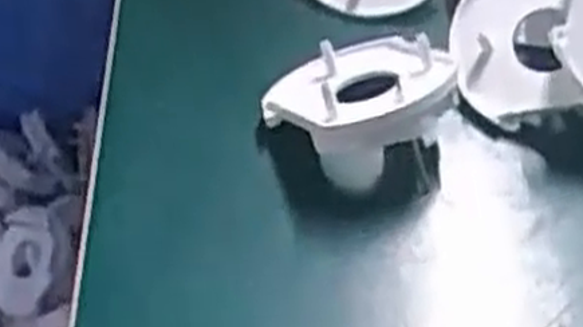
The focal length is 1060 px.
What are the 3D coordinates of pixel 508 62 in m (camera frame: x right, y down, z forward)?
(0.081, -0.038, 0.391)

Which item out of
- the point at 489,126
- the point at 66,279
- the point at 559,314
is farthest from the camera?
the point at 66,279

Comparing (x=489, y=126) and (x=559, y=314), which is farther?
(x=489, y=126)

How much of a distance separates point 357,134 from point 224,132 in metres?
0.074

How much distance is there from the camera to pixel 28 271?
29.02 inches

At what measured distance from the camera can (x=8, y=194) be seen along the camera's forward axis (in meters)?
0.791

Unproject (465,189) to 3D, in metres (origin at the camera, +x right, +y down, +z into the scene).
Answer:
(0.061, 0.009, 0.370)

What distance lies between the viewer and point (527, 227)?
358 mm

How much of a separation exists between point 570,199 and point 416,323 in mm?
80

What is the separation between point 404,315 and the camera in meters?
0.342

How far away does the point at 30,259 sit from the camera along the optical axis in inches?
29.03

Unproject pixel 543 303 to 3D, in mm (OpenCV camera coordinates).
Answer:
(80, 45, 336)

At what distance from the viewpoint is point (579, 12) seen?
0.370 meters

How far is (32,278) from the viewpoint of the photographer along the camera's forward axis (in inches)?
28.79

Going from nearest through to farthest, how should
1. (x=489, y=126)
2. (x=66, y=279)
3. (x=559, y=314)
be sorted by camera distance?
(x=559, y=314) < (x=489, y=126) < (x=66, y=279)

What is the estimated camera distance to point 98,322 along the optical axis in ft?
1.401

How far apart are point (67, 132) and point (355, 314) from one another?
19.95 inches

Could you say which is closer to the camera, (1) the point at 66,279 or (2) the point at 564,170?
(2) the point at 564,170

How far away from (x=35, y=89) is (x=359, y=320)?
50.4 cm

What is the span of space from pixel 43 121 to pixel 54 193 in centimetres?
5.5

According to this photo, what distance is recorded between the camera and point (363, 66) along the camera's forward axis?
1.278ft
